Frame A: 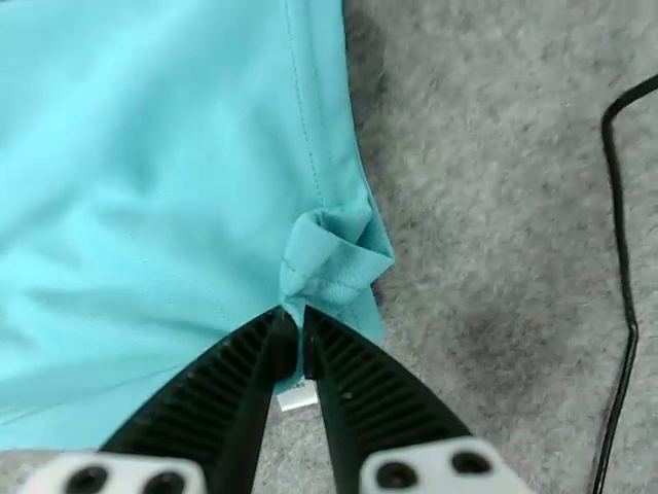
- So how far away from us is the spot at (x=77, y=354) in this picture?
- around 18.0 cm
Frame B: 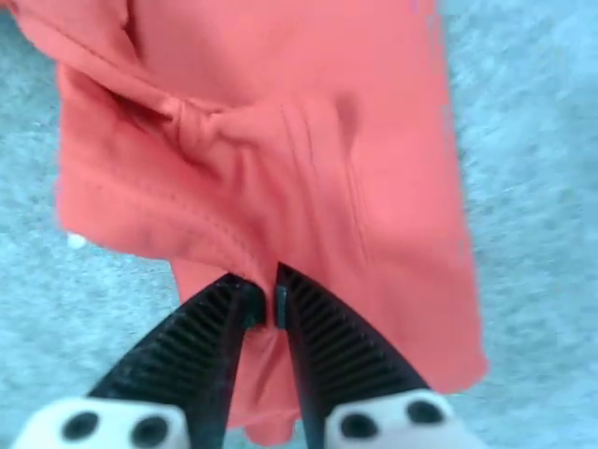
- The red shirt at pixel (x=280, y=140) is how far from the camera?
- around 14.6 cm
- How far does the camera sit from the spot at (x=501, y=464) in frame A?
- around 7.3 cm
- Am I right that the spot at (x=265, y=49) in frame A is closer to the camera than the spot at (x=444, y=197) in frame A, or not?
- yes
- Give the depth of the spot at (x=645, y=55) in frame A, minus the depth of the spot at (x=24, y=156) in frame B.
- 4.2 cm
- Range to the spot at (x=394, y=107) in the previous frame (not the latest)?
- around 19.7 cm
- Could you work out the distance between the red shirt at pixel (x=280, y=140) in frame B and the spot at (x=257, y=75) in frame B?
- around 2.2 cm
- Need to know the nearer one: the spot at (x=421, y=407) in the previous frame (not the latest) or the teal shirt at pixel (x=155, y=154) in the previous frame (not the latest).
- the spot at (x=421, y=407) in the previous frame (not the latest)
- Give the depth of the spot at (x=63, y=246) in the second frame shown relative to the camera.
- around 17.5 cm
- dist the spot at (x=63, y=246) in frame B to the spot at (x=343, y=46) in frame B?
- around 13.5 cm
